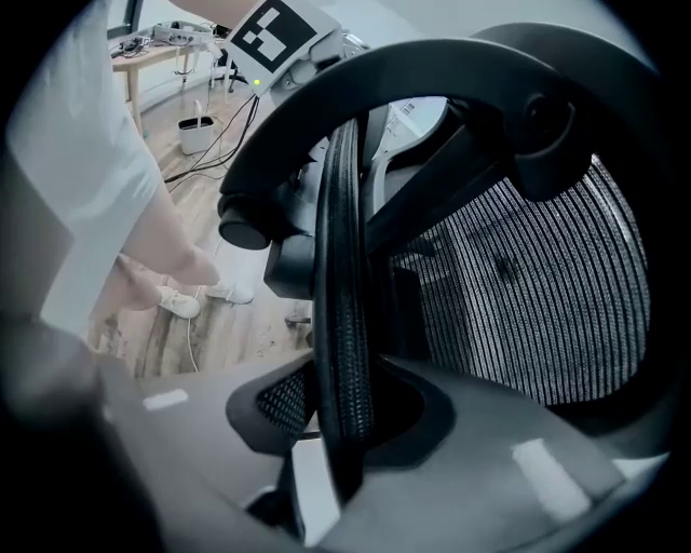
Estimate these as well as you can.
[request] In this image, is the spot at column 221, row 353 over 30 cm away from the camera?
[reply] yes
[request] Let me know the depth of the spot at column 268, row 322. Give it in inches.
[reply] about 34.3 in
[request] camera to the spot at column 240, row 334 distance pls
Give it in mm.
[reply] about 764 mm
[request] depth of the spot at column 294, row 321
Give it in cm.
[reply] about 94.7 cm
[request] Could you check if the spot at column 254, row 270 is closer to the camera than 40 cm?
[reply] no
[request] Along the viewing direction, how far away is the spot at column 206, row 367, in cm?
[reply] about 60.4 cm
